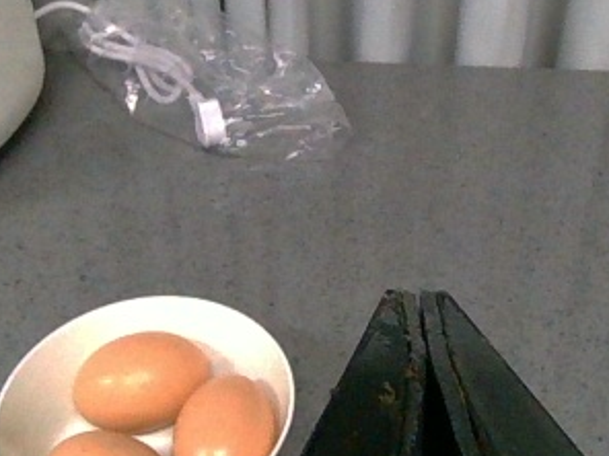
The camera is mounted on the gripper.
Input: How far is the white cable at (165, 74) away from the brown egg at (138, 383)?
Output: 34.1 cm.
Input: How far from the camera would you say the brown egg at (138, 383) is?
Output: 34.9 cm.
